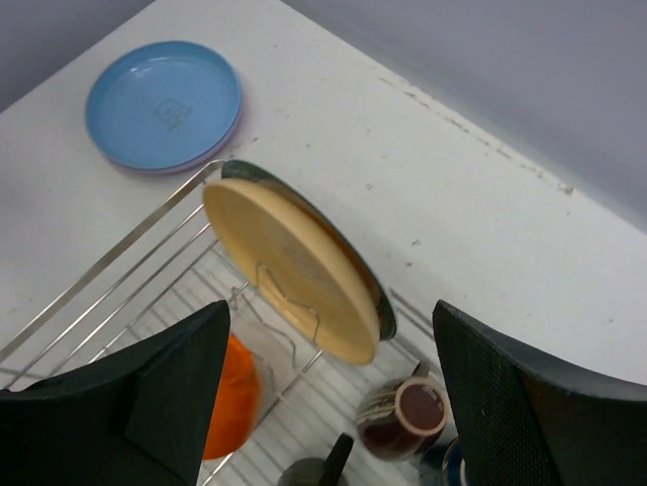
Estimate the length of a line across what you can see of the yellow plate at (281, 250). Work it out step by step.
Actual size ≈ 16.6 cm
Edges: (213, 183), (376, 347)
Apparent size = √((376 − 213)² + (347 − 183)²) = 231 px
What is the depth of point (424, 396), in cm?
29.9
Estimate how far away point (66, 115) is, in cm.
54.1
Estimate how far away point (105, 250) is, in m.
0.468
